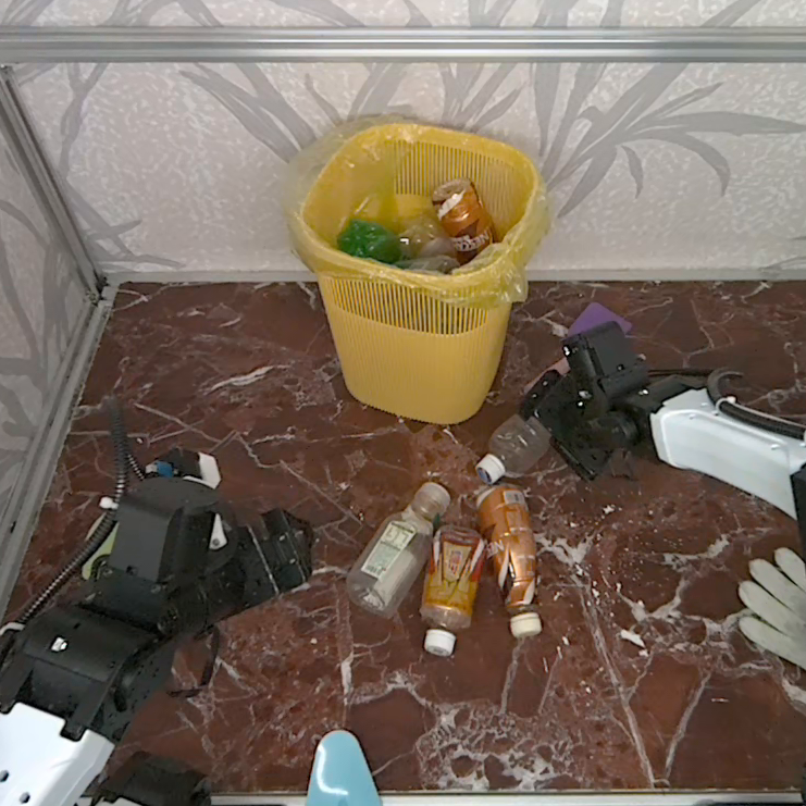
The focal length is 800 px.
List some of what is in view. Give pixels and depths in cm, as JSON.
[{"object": "brown coffee bottle", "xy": [505, 517], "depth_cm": 91.8}, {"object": "brown Nescafe bottle", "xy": [467, 223], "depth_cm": 101.0}, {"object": "small green Sprite bottle", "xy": [370, 239], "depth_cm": 100.2}, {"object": "gold red tea bottle", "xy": [453, 567], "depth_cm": 88.0}, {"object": "yellow bin liner bag", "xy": [339, 165], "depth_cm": 96.2}, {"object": "yellow ribbed plastic bin", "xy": [433, 338], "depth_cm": 90.4}]
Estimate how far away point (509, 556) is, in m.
0.894
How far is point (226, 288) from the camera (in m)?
1.230
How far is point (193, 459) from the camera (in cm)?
69.5
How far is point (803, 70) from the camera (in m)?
1.029
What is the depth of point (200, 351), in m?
1.155
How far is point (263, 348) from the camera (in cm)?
115.9
